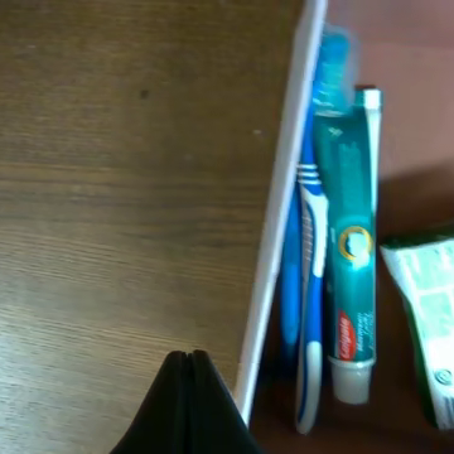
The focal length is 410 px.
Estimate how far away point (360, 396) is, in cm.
19.4
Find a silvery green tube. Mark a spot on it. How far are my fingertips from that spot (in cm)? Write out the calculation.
Where the fingertips would meet: at (188, 373), depth ≈ 9.5 cm
Silvery green tube: at (347, 133), depth ≈ 18.3 cm
Ahead = object depth - fingertip depth = 18.3 - 9.5 = 8.8 cm
Right of the fingertips ≈ 7.0 cm
Down from the fingertips ≈ -7.6 cm
Distance = √(ahead² + right² + down²) = √(8.8² + 7.0² + (-7.6)²) = 13.6 cm
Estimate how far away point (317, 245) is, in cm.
18.6
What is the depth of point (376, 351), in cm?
20.8
